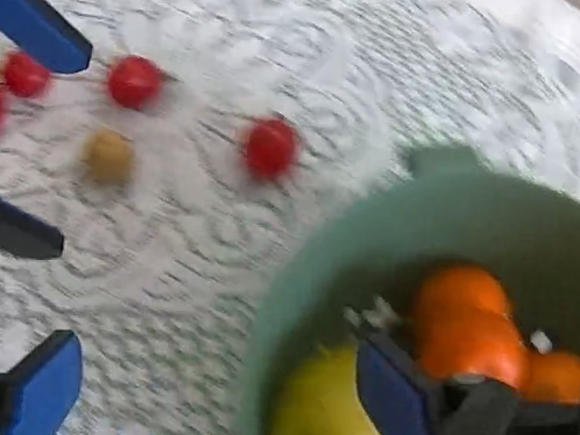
**Would the camera flash's light be stronger by the time it reached the red cherry tomato seen at (135, 81) than at the orange seen at (479, 341)?**
no

**If a photographer sorted just the red cherry tomato seen at (135, 81) and the orange seen at (479, 341) into near and far layers, would the orange seen at (479, 341) go in the background or the foreground?**
the foreground

**As a diptych made by cutting this image in two, which panel shows the red cherry tomato seen at (135, 81), left or right?**
left

**With pixel rows counted downward from the top edge, which has the larger row number, the orange seen at (479, 341) or the red cherry tomato seen at (135, 81)?**
the orange

